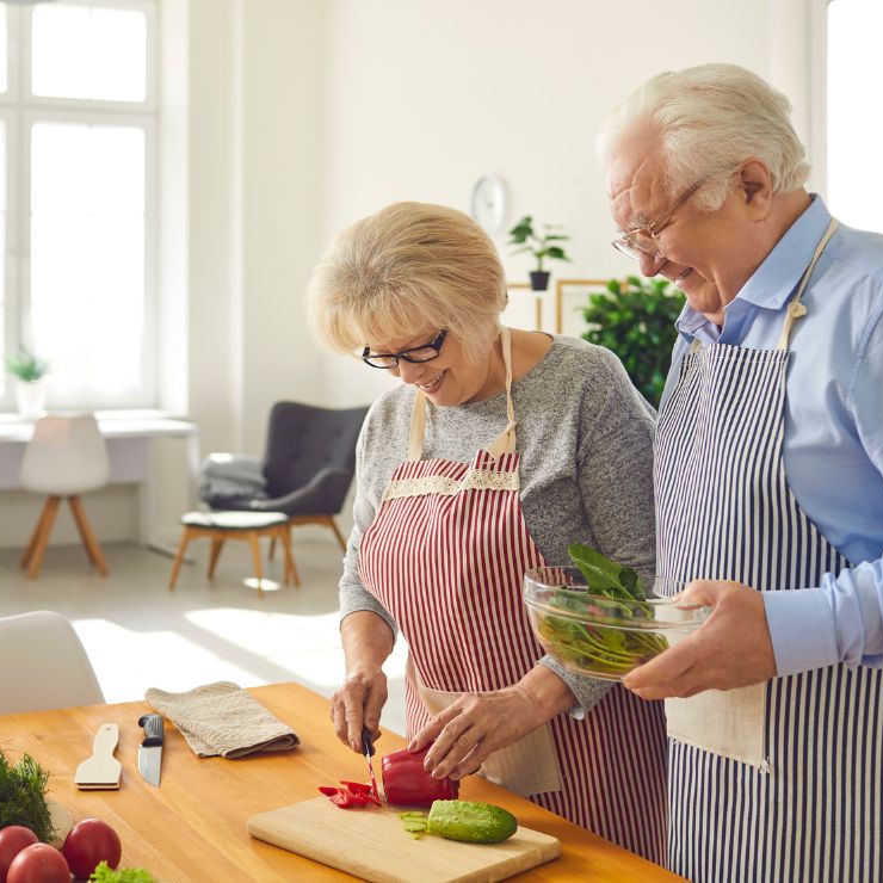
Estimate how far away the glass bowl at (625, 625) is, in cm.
138.3
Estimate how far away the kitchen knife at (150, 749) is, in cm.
187.1
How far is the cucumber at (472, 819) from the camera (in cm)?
151.8
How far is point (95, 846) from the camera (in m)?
1.462
